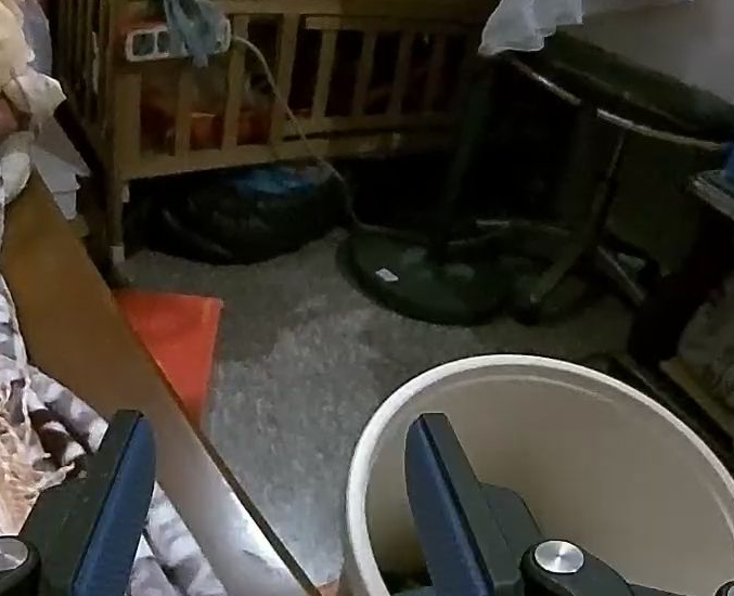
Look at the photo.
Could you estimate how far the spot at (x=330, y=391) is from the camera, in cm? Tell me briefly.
104.5 cm, roughly.
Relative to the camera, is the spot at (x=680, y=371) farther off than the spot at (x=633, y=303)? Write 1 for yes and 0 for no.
0
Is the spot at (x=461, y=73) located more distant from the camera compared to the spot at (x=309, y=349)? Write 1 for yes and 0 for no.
1
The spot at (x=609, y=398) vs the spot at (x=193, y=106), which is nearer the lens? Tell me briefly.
Closer: the spot at (x=609, y=398)
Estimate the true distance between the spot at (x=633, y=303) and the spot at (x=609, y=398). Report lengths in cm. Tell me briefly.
approx 102.0 cm
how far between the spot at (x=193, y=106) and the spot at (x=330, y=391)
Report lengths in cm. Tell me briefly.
Somewhere around 52.3 cm.
